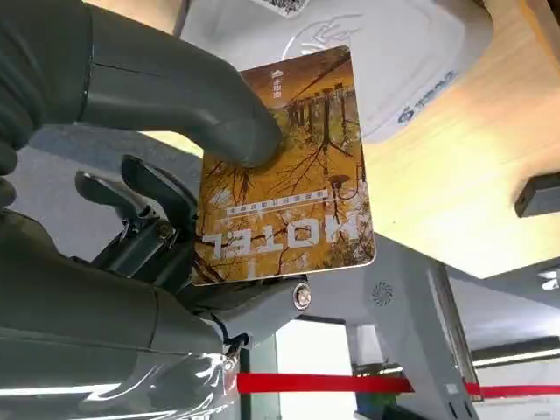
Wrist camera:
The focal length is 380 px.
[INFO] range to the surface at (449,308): 1.82 metres
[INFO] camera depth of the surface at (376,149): 0.27 metres
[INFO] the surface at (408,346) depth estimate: 1.30 metres
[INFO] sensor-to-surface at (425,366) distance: 1.24 metres
